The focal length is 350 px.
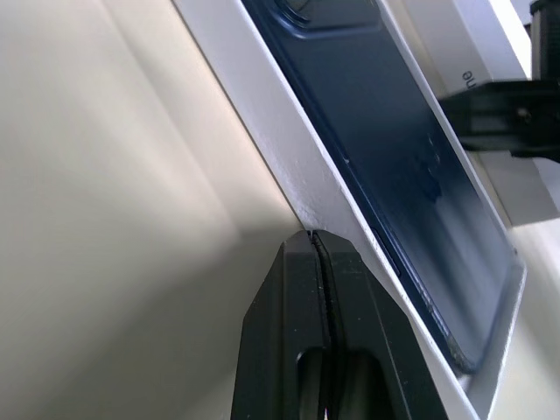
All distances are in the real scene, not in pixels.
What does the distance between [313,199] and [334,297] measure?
38 mm

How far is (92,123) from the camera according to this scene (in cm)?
7.9

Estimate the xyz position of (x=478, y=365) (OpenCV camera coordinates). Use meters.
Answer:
(0.063, 0.050, 0.110)

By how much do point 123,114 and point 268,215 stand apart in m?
0.046

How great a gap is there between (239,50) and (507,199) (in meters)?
0.224

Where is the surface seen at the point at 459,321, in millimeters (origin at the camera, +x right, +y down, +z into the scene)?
(57, 36, 110)

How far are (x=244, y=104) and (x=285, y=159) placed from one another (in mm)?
20

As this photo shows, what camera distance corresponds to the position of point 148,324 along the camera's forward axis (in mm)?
74

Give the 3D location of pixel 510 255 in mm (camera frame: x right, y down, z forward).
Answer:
(112, 21, 167)

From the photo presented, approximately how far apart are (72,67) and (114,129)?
0.017 metres

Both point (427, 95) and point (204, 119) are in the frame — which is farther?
point (427, 95)

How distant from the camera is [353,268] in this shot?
0.235 ft

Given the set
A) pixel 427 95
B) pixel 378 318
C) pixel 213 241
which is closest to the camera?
pixel 378 318

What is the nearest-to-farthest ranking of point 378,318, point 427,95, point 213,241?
point 378,318
point 213,241
point 427,95

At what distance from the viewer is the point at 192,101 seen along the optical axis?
96mm

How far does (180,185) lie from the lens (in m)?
0.088

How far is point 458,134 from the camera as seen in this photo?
0.191m

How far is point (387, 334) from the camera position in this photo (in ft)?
0.197

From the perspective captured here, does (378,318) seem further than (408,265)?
No

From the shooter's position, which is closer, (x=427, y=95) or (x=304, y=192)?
(x=304, y=192)

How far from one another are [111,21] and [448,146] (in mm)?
140

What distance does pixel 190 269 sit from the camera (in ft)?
0.271

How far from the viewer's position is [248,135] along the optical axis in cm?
10.5
